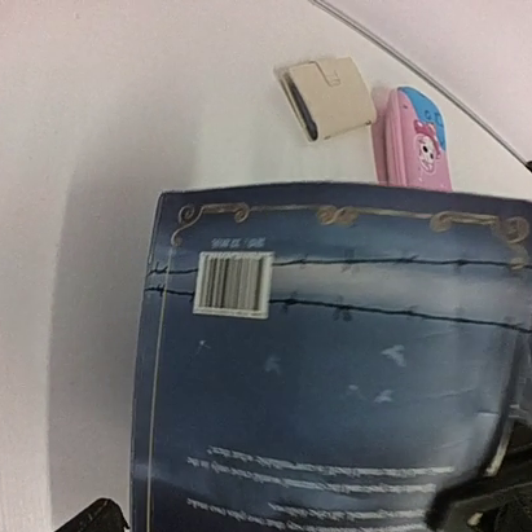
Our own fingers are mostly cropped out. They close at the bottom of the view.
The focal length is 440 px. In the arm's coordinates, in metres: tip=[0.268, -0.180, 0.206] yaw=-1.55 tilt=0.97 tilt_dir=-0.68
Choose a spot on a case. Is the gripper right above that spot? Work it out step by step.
Case: pixel (413, 135)
Where the gripper would land: (182, 482)
Offset right in the picture ≈ 0.276 m
Offset up in the picture ≈ 0.310 m
Picture right, in the arm's axes = (cos(yaw), sin(yaw)) = (cos(-1.55), sin(-1.55)) = (0.021, -1.000)
Picture up, in the arm's axes = (-sin(yaw), cos(yaw)) = (1.000, 0.021)
Move = offset right · picture right + offset up · picture up = 0.276 · (0.021, -1.000) + 0.310 · (1.000, 0.021) = (0.316, -0.269) m
New position = tip + move = (0.268, -0.180) + (0.316, -0.269) = (0.584, -0.449) m
Length of the move = √(0.316² + (-0.269)²) = 0.415 m
Lined up (within 0.02 m)? 0.415 ≥ 0.02, so no
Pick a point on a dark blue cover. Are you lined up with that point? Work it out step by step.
Dark blue cover: pixel (328, 413)
Where the gripper would land: (182, 482)
Offset right in the picture ≈ 0.028 m
Offset up in the picture ≈ 0.026 m
Picture right, in the arm's axes = (cos(yaw), sin(yaw)) = (cos(-1.55), sin(-1.55)) = (0.021, -1.000)
Picture up, in the arm's axes = (-sin(yaw), cos(yaw)) = (1.000, 0.021)
Move = offset right · picture right + offset up · picture up = 0.028 · (0.021, -1.000) + 0.026 · (1.000, 0.021) = (0.027, -0.027) m
New position = tip + move = (0.268, -0.180) + (0.027, -0.027) = (0.295, -0.207) m
Length of the move = √(0.027² + (-0.027)²) = 0.038 m
Lined up (within 0.02 m)? 0.038 ≥ 0.02, so no
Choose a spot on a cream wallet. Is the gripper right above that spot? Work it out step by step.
Cream wallet: pixel (326, 97)
Where the gripper would land: (182, 482)
Offset right in the picture ≈ 0.169 m
Offset up in the picture ≈ 0.315 m
Picture right, in the arm's axes = (cos(yaw), sin(yaw)) = (cos(-1.55), sin(-1.55)) = (0.021, -1.000)
Picture up, in the arm's axes = (-sin(yaw), cos(yaw)) = (1.000, 0.021)
Move = offset right · picture right + offset up · picture up = 0.169 · (0.021, -1.000) + 0.315 · (1.000, 0.021) = (0.319, -0.162) m
New position = tip + move = (0.268, -0.180) + (0.319, -0.162) = (0.587, -0.342) m
Length of the move = √(0.319² + (-0.162)²) = 0.358 m
Lined up (within 0.02 m)? 0.358 ≥ 0.02, so no
